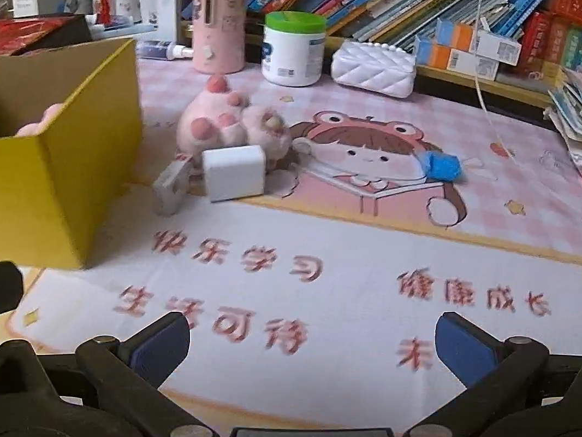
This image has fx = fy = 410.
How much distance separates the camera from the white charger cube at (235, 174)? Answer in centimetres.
It's roughly 34.8 centimetres from the lens.
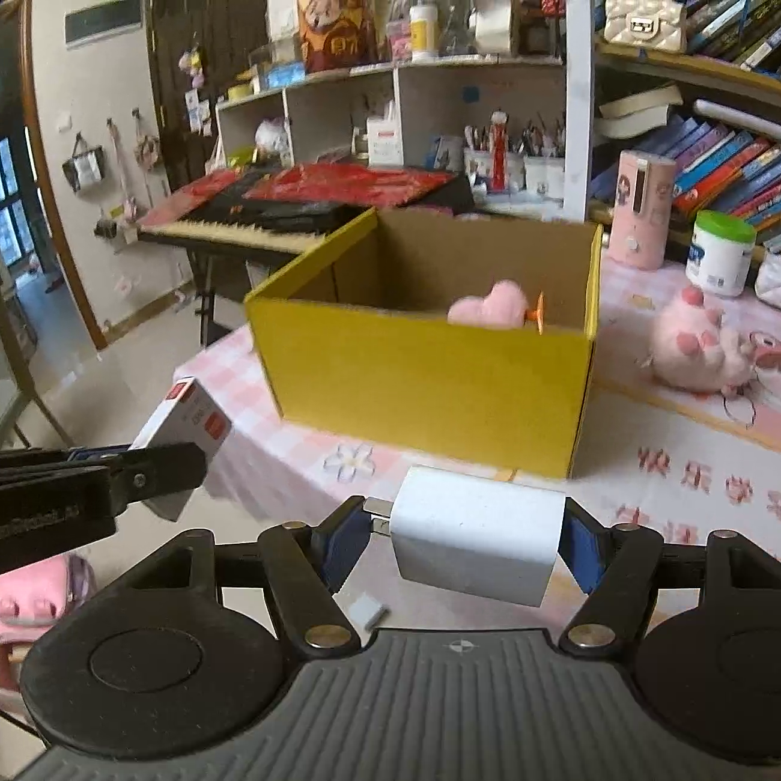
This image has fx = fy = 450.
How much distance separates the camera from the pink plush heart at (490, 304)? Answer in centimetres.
It's roughly 40.3 centimetres from the lens.
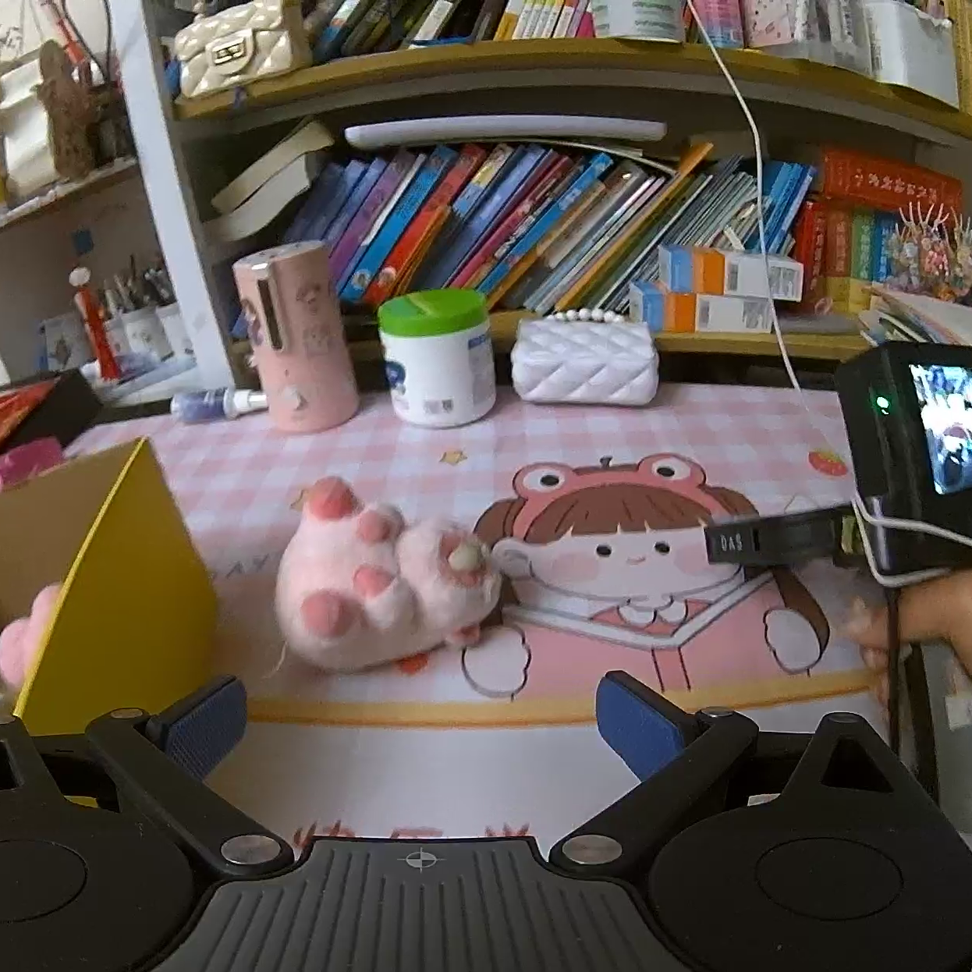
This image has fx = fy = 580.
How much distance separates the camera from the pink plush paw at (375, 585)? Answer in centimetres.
It's roughly 25.7 centimetres from the lens.
